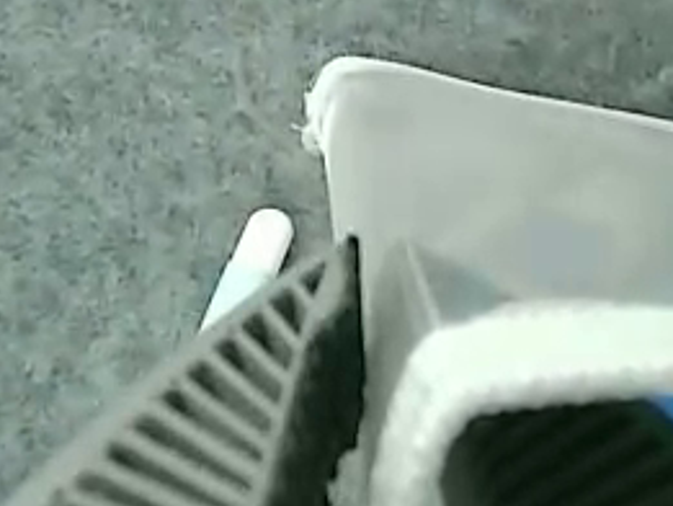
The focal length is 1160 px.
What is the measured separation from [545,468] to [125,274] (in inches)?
7.26

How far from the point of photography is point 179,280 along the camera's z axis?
0.893ft

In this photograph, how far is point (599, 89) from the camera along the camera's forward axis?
0.918ft

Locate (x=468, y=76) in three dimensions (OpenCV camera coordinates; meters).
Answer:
(0.032, -0.043, 0.279)

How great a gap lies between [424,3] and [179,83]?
6.2cm

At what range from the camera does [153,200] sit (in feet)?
0.90

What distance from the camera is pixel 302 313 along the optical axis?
0.12m

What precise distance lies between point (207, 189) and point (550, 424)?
180mm

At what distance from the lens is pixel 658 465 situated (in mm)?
95

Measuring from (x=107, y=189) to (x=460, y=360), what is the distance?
182 mm

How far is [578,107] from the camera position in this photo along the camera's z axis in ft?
0.91

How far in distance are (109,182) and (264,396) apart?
171 mm

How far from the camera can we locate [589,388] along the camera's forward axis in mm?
101

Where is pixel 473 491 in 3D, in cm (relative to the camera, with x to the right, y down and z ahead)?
(1.2, 2.0, 10.1)

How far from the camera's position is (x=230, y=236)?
0.896ft

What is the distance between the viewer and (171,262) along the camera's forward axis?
0.27 m

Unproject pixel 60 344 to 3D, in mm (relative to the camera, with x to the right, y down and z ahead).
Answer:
(-60, 20, 270)
